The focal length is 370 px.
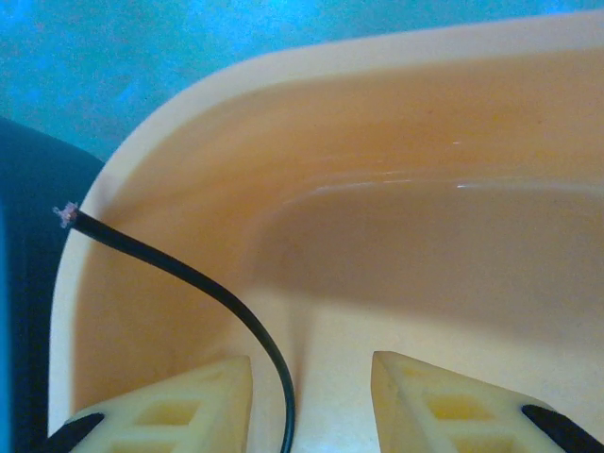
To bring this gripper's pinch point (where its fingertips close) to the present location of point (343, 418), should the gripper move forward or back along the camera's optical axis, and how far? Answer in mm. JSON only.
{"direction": "forward", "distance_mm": 25}

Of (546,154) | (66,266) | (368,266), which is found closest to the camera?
(66,266)

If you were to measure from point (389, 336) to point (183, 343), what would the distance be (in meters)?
0.062

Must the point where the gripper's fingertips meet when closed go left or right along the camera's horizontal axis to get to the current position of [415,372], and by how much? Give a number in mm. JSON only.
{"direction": "right", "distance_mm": 22}

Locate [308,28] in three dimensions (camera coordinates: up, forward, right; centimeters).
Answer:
(6.9, 12.6, 0.1)

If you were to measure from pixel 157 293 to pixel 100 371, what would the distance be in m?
0.021

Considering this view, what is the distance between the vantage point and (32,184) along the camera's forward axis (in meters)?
0.083

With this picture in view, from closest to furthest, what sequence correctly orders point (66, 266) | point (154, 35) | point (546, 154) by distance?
1. point (66, 266)
2. point (546, 154)
3. point (154, 35)

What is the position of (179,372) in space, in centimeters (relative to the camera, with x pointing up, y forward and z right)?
(-4.2, 10.5, -3.6)

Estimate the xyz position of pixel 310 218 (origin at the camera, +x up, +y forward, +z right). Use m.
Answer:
(0.003, 0.119, 0.002)

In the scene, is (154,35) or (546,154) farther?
(154,35)

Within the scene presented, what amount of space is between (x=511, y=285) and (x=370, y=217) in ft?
0.151

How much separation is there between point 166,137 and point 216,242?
45mm

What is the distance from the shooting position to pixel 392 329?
115mm

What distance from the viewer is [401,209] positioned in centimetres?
11.3

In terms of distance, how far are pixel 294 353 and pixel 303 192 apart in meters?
0.053

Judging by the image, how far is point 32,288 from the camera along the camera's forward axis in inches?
2.94

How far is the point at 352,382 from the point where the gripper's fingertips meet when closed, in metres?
0.031

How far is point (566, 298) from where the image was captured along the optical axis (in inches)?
4.15

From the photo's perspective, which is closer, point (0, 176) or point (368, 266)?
point (0, 176)

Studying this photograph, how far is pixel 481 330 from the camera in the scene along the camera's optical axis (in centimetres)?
11.0

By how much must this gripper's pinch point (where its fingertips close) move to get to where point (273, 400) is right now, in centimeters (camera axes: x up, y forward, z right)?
(-2.1, 2.9, -1.2)

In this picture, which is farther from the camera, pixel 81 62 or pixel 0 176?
pixel 81 62

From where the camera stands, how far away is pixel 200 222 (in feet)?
0.318

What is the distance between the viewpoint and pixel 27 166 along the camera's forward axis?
3.34 inches

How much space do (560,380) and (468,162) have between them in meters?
0.069

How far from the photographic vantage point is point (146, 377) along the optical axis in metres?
0.092
